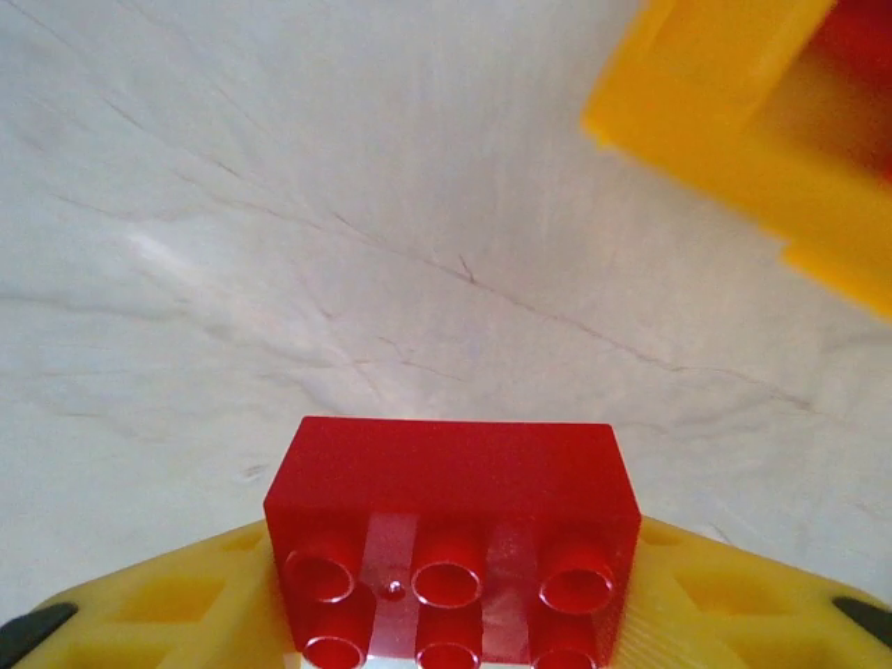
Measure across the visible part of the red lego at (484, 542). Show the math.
Actual size: about 4.7 cm
Endpoints: (272, 542), (634, 542)
Size in the image = 634 - 272 = 362 px
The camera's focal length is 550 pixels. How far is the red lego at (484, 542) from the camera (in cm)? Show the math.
Distance from the camera = focal length * actual size / size in the image = 550 * 4.7 / 362 = 7.1 cm
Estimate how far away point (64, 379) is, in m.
0.159
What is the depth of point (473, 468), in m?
0.075
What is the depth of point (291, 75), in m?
0.125
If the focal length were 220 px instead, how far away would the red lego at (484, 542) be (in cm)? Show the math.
Distance from the camera = focal length * actual size / size in the image = 220 * 4.7 / 362 = 2.9 cm
